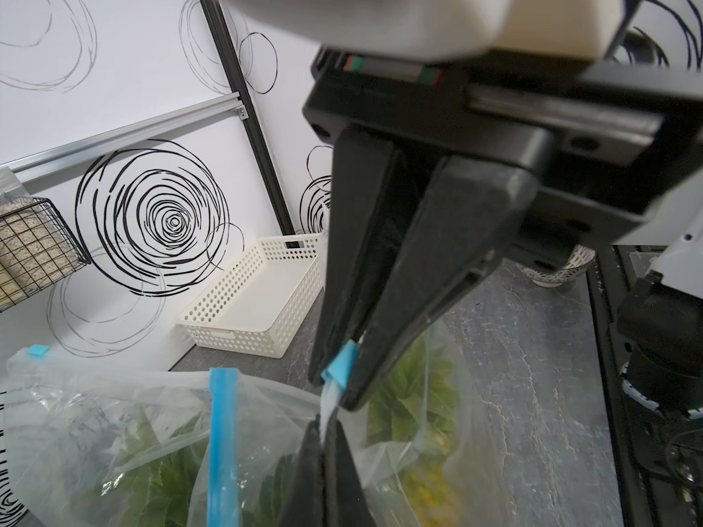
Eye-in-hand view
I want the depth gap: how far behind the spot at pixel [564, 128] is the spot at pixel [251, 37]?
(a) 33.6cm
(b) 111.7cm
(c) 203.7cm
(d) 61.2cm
d
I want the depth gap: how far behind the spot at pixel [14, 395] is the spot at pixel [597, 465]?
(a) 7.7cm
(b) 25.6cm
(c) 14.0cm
c
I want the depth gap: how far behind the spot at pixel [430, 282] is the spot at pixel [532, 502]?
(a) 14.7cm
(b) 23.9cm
b
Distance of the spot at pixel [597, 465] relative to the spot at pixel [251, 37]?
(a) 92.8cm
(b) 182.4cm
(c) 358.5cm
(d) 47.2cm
a
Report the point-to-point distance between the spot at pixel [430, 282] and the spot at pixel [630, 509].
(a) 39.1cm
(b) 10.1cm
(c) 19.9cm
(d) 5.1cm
a
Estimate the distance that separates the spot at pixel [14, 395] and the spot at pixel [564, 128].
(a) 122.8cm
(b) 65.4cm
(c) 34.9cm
c
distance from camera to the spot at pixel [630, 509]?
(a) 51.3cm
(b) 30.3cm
b
